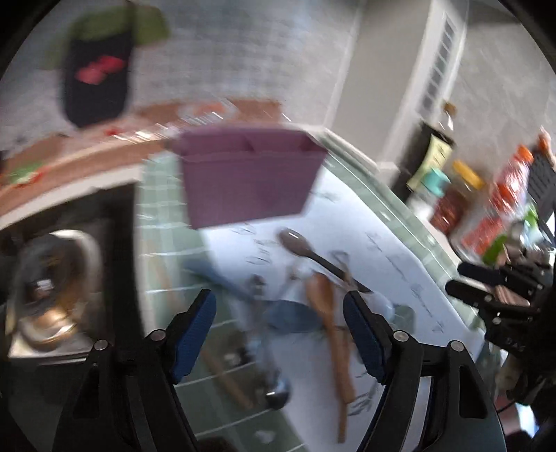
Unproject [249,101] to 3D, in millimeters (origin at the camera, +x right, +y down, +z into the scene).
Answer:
(-62, -280, 383)

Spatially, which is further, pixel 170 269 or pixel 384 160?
pixel 384 160

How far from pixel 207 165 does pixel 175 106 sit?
0.246m

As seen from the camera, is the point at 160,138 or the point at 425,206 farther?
the point at 425,206

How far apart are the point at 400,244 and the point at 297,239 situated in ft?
0.626

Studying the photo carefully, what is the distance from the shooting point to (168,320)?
175mm

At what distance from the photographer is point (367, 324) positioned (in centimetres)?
8.0

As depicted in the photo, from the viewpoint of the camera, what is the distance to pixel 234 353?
6.78 inches

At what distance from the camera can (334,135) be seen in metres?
0.506

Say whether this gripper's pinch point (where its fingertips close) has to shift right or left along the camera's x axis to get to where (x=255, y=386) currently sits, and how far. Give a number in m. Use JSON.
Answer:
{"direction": "left", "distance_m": 0.021}

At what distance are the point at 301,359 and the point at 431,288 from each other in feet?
0.792

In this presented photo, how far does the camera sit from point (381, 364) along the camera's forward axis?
0.061 m

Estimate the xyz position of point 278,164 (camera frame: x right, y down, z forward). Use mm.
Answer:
(-1, -80, 234)

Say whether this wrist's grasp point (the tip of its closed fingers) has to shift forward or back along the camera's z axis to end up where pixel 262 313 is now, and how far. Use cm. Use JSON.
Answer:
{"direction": "forward", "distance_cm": 7.7}

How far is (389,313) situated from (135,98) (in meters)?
0.529

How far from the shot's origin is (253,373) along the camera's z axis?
163 mm

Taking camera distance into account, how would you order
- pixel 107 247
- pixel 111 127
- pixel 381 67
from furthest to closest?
pixel 381 67 > pixel 111 127 > pixel 107 247

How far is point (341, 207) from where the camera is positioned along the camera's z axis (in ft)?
1.198

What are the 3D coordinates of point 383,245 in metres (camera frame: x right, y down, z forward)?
(0.168, 0.017, 0.317)

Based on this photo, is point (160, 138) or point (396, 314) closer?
point (396, 314)

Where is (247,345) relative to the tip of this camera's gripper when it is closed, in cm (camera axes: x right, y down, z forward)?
(-2.9, 6.9, 5.0)

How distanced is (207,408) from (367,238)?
1.026ft

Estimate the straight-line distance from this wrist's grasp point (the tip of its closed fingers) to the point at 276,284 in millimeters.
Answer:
108

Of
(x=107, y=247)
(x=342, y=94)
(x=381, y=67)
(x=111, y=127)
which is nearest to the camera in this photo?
(x=107, y=247)

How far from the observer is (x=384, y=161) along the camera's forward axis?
16.37 inches

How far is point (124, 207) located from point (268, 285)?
0.246 meters

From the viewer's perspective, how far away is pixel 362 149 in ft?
1.469
